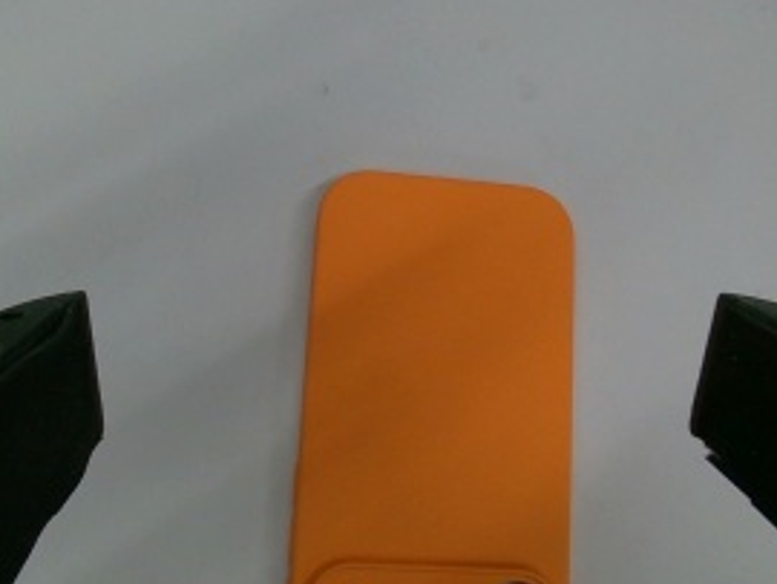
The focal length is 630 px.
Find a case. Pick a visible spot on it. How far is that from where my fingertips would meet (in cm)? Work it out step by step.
Where the fingertips would meet: pixel (412, 327), depth ≈ 11.2 cm
Case: pixel (438, 404), depth ≈ 17.2 cm
Ahead = object depth - fingertip depth = 17.2 - 11.2 = 6.0 cm
Right of the fingertips ≈ 1.3 cm
Down from the fingertips ≈ 2.2 cm
Distance = √(ahead² + right² + down²) = √(6.0² + 1.3² + 2.2²) = 6.5 cm
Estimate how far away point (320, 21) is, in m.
0.197
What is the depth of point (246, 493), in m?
0.175
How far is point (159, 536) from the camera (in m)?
0.171
